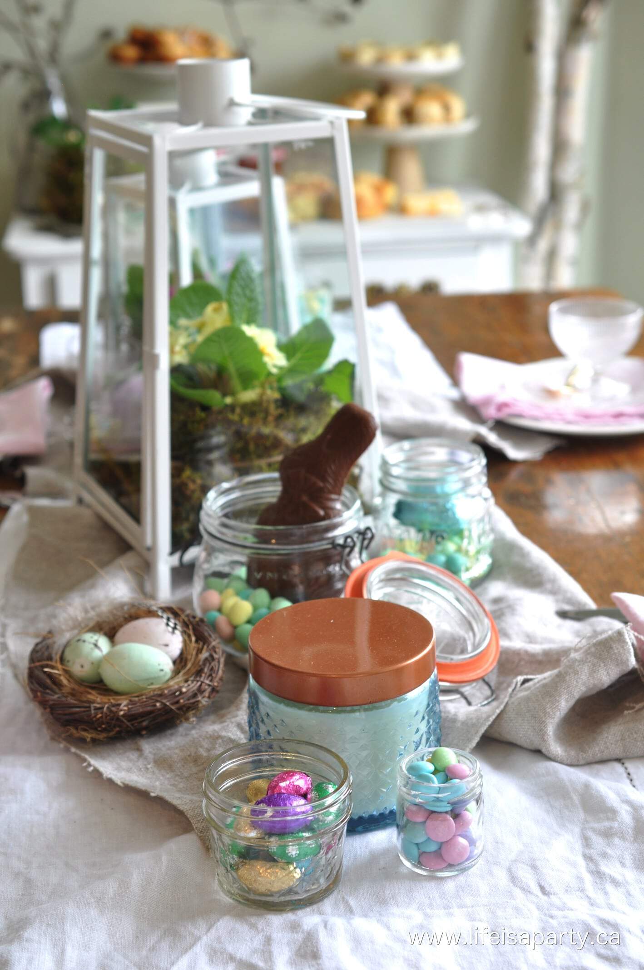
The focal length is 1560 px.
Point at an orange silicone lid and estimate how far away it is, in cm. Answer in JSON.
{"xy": [443, 666], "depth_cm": 88.8}
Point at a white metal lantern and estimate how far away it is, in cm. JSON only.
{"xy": [206, 303], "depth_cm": 109.8}
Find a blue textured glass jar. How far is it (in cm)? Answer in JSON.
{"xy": [347, 690], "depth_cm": 79.4}
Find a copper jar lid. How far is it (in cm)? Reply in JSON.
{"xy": [341, 653], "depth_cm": 81.1}
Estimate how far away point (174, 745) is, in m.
0.892
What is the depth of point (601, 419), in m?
1.282
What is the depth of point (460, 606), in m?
0.921
